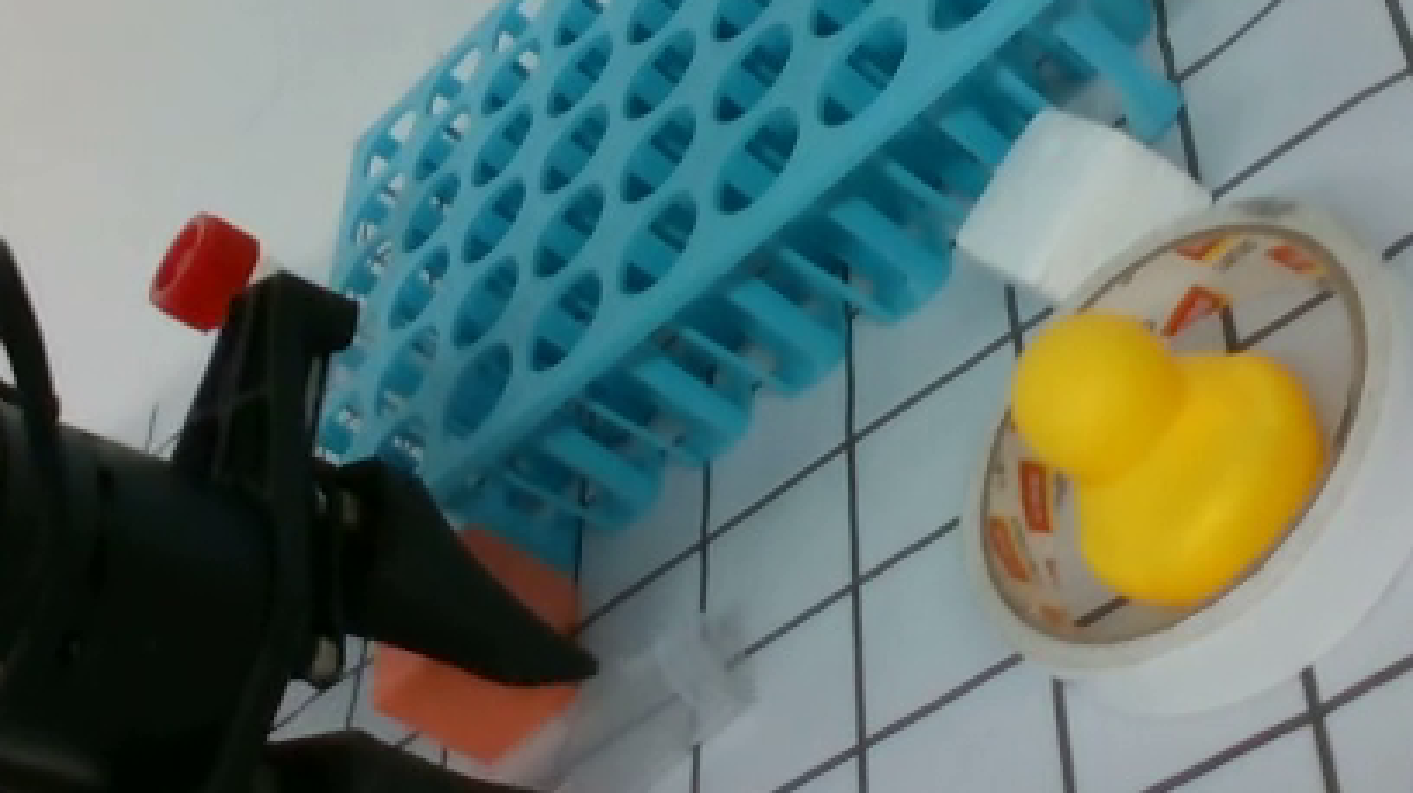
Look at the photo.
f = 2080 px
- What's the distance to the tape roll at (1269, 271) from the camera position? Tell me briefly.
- The camera is 364 mm from the tape roll at (1269, 271).
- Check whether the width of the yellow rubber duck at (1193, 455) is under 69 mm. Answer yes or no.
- yes
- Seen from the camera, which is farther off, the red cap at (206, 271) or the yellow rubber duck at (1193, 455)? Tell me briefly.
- The more distant is the red cap.
